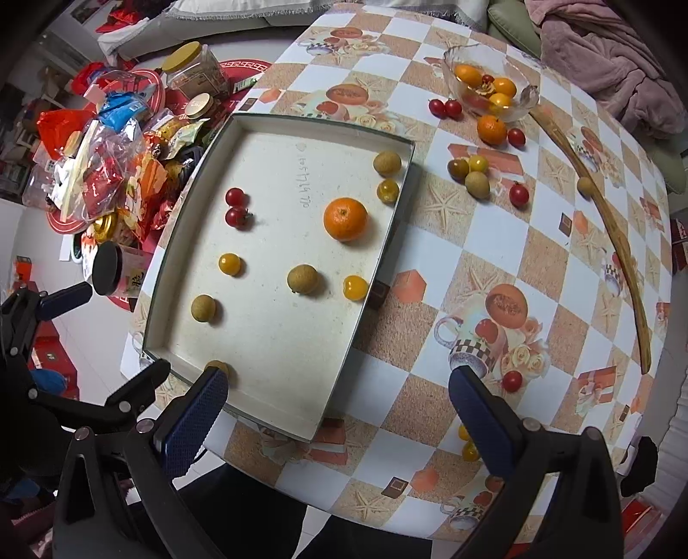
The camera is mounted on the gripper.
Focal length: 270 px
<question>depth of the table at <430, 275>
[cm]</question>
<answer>Roughly 23.6 cm.</answer>
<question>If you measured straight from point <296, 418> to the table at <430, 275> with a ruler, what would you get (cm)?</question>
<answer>They're about 18.8 cm apart.</answer>
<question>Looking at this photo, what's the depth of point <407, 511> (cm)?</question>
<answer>Estimated at 21.6 cm.</answer>
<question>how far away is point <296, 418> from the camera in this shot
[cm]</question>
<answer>I'd say 23.8 cm.</answer>
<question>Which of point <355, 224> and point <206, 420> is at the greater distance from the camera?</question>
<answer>Point <355, 224> is the more distant one.</answer>
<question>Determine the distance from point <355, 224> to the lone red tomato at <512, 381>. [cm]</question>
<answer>Roughly 20.8 cm.</answer>
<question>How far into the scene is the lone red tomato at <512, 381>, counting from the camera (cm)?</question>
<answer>Close to 20.3 cm.</answer>
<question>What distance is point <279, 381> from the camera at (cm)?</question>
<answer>The depth is 24.3 cm.</answer>
